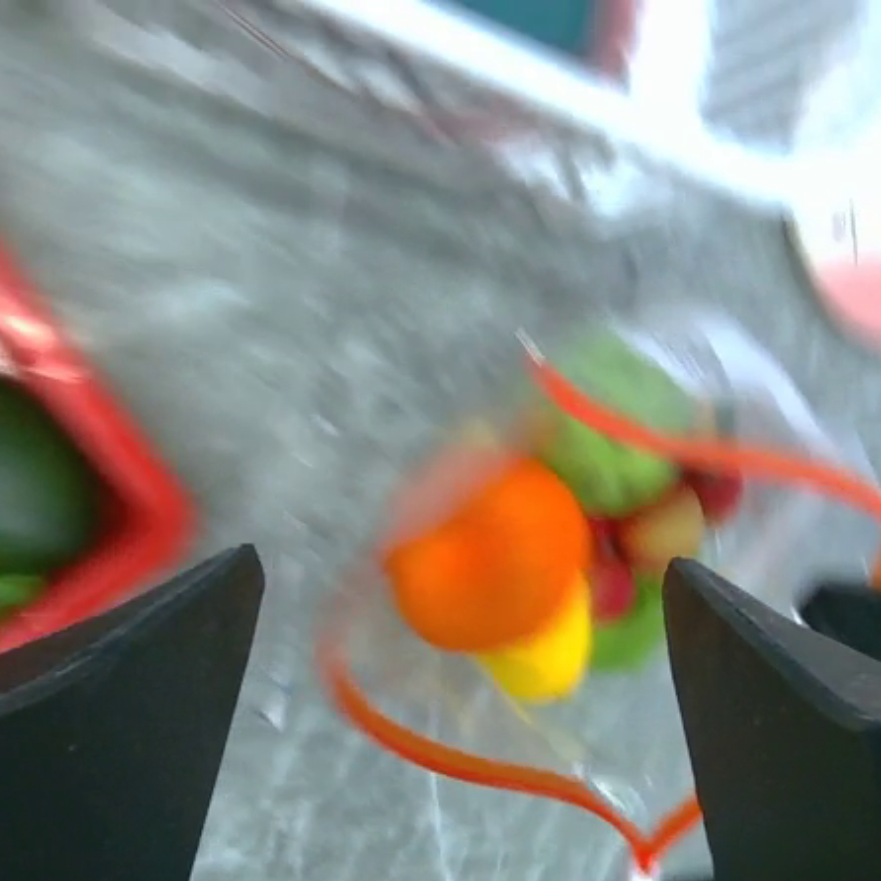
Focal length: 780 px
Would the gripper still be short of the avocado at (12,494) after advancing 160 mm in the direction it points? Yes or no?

no

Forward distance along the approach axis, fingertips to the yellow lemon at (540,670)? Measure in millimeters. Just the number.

53

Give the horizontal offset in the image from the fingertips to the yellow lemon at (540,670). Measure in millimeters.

right: 24

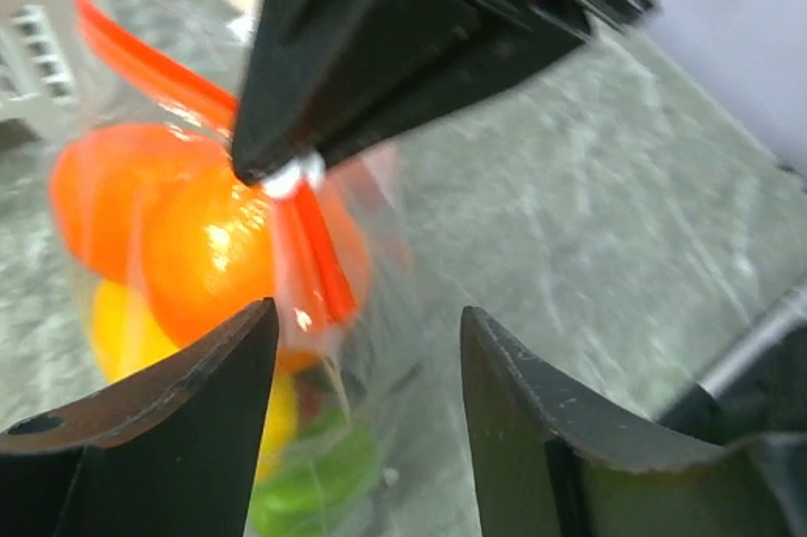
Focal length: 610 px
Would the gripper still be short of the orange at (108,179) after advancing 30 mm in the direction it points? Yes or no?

yes

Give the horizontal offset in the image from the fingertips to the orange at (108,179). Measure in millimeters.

left: 92

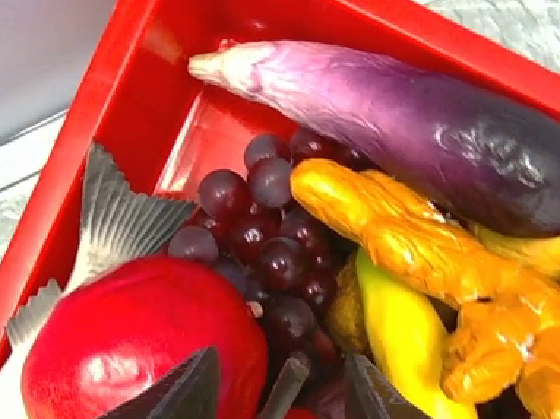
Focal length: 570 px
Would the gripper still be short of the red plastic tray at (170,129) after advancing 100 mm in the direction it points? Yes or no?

yes

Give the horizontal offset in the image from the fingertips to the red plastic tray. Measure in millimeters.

left: 59

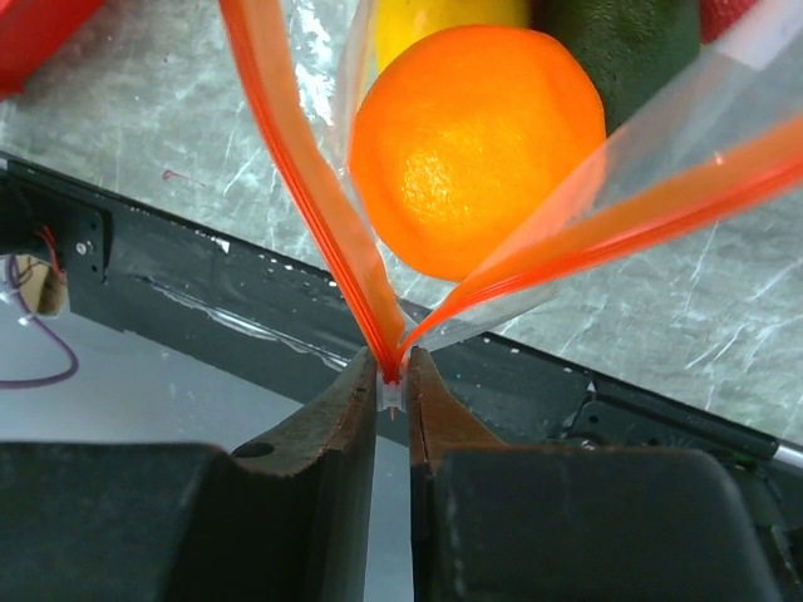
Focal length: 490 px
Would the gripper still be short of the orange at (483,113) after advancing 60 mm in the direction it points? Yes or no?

no

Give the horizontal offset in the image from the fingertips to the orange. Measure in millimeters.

right: 23

